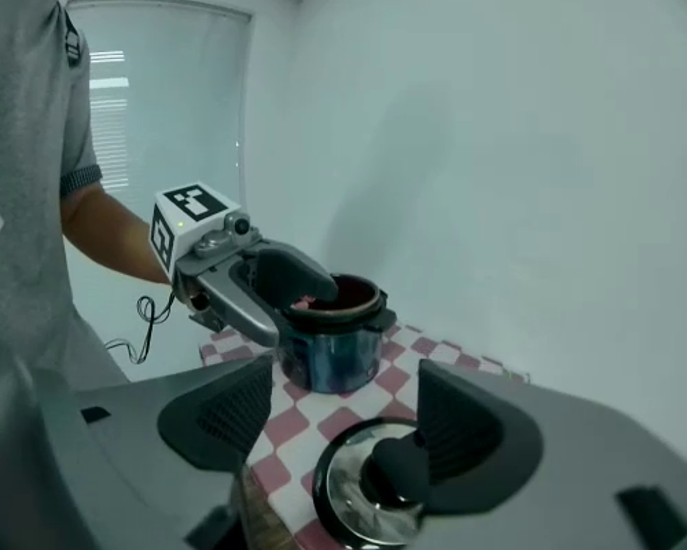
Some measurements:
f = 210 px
In the depth comparison of the spot at (260, 447) and the spot at (298, 138), the closer one is the spot at (260, 447).
When the spot at (533, 301) and the spot at (265, 167) are compared by camera distance, the farther is the spot at (265, 167).
As far as I can tell, the spot at (308, 176) is 87 cm from the camera.
The spot at (175, 330) is at a depth of 90 cm.
The camera's distance to the spot at (331, 77) comes out to 69 cm.
As the crow flies, the spot at (260, 447) to the spot at (533, 301) is 66 cm.
A string stretched from the spot at (265, 167) to the spot at (175, 330) would measure 100 cm.
